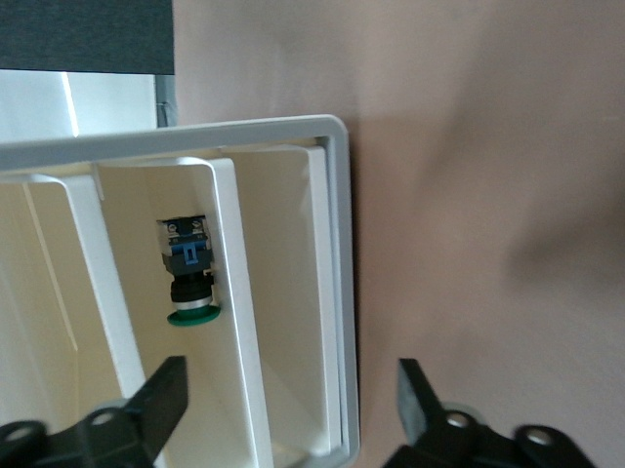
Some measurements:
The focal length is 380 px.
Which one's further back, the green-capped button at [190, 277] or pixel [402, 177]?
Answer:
The green-capped button at [190, 277].
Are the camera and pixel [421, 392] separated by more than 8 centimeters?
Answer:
Yes.
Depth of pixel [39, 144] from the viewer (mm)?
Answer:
About 162 millimeters.
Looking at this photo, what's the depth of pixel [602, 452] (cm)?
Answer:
About 15.3 centimeters.
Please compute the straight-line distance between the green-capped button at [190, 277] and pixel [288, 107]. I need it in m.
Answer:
About 0.160 meters.
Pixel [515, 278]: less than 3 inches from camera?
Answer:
No.
